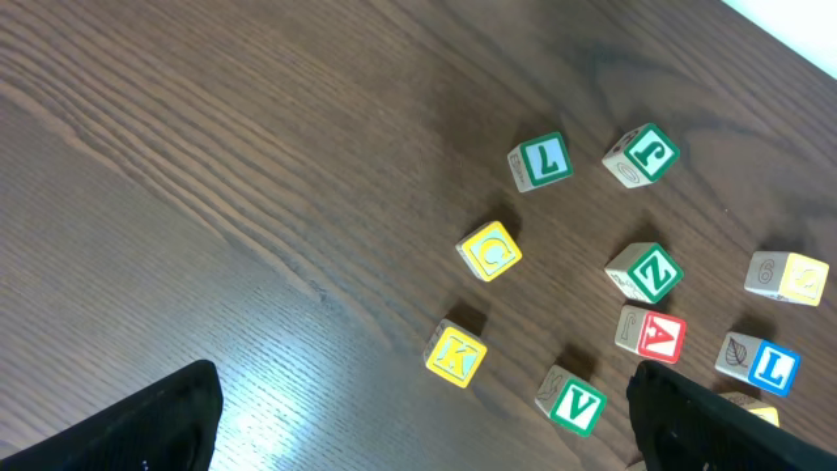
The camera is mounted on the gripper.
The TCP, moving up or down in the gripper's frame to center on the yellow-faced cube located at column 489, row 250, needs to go 57 mm down.
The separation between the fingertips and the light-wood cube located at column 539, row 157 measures 217 mm.
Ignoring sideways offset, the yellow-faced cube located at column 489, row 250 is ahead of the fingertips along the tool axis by 172 mm.
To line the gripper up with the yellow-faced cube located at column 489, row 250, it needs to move 44 mm right.
